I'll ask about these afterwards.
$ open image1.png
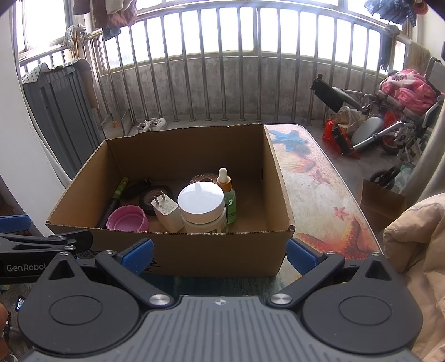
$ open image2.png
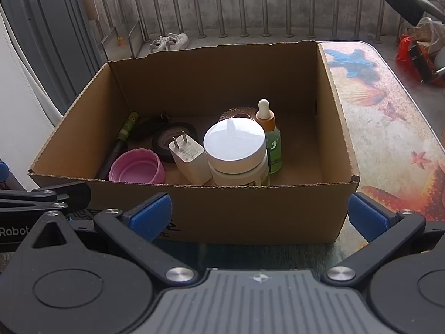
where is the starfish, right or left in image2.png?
right
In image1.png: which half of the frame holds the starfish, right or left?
right
